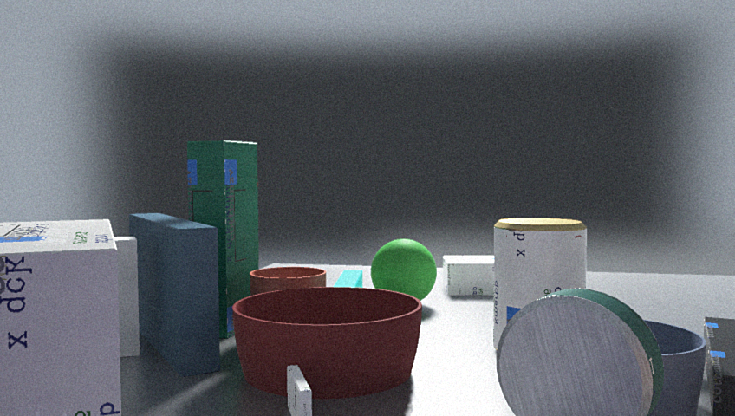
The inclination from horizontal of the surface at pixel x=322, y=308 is 84 degrees.
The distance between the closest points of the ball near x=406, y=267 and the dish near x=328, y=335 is 145 mm.
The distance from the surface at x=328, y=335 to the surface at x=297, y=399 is 58 mm.
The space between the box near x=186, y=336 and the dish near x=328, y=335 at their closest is 11 mm.
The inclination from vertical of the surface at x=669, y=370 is 3 degrees.
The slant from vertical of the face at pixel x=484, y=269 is 0 degrees.
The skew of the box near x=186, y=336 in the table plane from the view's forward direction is 30 degrees.
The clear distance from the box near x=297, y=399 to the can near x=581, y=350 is 107 mm.
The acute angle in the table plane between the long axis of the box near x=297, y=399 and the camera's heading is 14 degrees.
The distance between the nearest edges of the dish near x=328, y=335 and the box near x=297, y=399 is 8 mm.
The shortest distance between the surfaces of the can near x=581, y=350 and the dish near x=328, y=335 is 85 mm.
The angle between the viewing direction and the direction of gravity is 87 degrees.
